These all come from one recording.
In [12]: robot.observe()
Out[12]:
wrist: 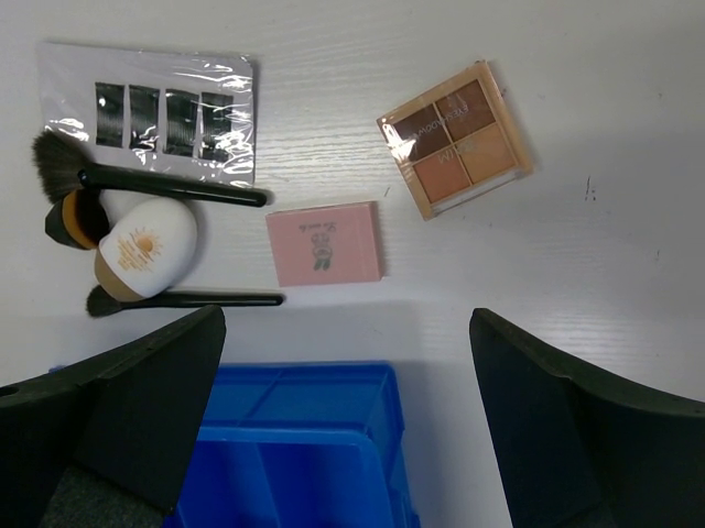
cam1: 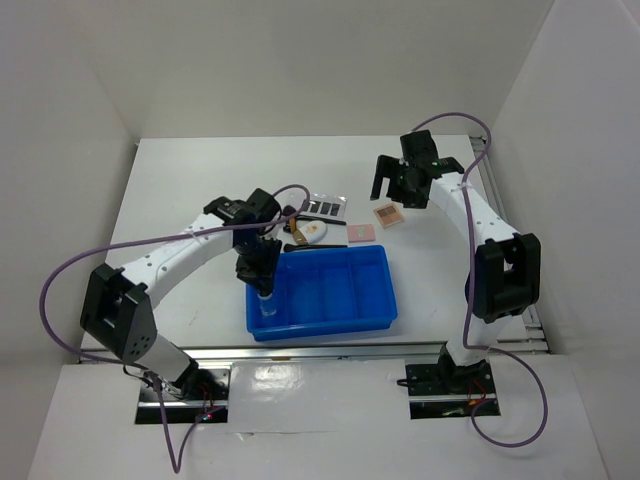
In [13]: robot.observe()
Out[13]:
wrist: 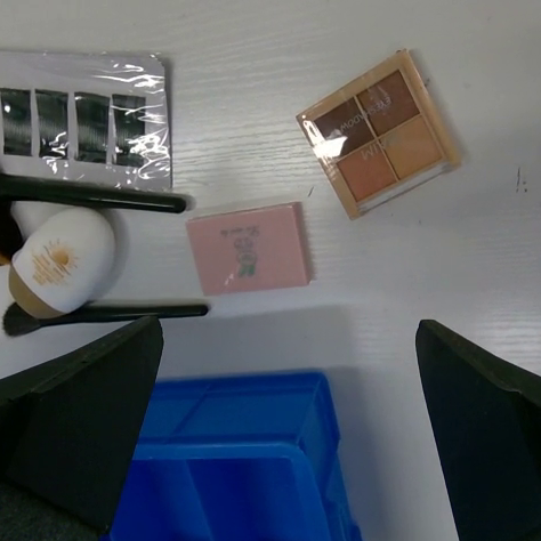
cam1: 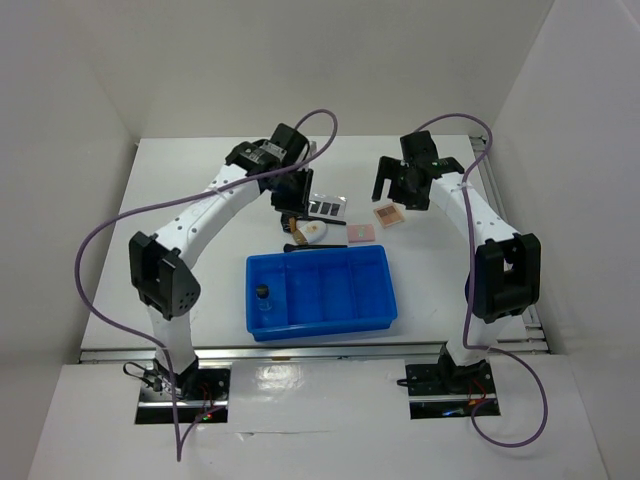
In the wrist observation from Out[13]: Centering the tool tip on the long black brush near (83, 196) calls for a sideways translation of 143 millimetres to the left.
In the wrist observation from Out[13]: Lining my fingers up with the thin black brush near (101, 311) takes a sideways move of 146 millimetres to the left.
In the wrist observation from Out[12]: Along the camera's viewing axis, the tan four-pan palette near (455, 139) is 248 millimetres out.
